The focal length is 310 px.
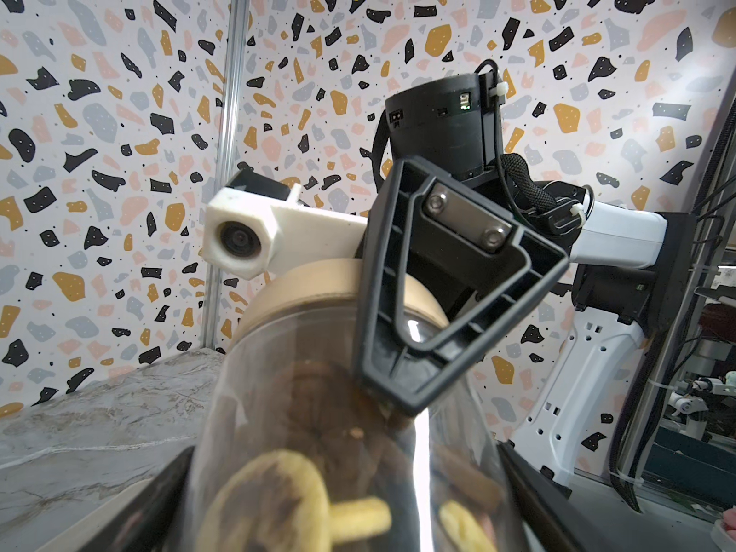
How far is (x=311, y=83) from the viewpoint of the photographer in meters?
0.765

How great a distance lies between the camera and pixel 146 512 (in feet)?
0.200

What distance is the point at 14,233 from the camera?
454 millimetres

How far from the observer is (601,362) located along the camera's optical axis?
36.9 cm

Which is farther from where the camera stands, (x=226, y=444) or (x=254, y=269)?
(x=254, y=269)

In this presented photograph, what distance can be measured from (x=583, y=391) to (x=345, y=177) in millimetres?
609

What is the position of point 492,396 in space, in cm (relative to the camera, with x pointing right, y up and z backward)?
(27.5, -25.3, -69.4)

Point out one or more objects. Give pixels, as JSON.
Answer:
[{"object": "jar", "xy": [347, 454]}]

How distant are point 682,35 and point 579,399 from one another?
648 millimetres

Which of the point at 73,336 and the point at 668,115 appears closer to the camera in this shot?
the point at 73,336

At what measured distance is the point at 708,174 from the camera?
1.801ft

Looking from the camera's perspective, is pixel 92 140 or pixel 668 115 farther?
pixel 668 115

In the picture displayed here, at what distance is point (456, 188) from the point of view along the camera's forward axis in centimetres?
11.7

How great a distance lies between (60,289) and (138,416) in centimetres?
25.3

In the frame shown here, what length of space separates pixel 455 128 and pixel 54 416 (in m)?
0.690

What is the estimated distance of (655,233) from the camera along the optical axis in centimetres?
34.1

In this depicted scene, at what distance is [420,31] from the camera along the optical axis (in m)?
0.707

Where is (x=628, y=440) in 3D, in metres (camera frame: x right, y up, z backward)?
(0.479, -0.284, -0.583)
